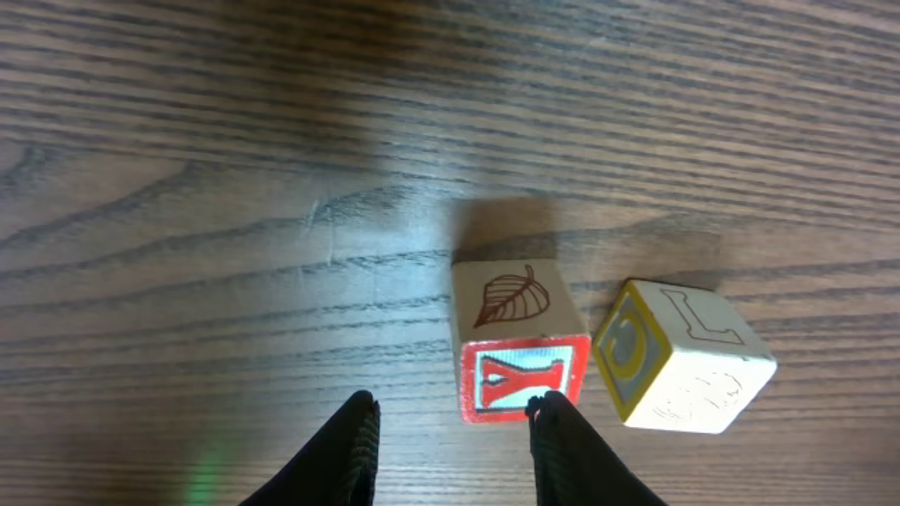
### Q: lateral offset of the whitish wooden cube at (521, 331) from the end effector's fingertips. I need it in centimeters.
right: 1.7 cm

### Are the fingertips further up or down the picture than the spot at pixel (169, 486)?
up

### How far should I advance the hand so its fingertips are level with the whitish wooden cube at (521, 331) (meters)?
0.014 m

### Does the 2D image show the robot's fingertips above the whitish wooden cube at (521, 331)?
no

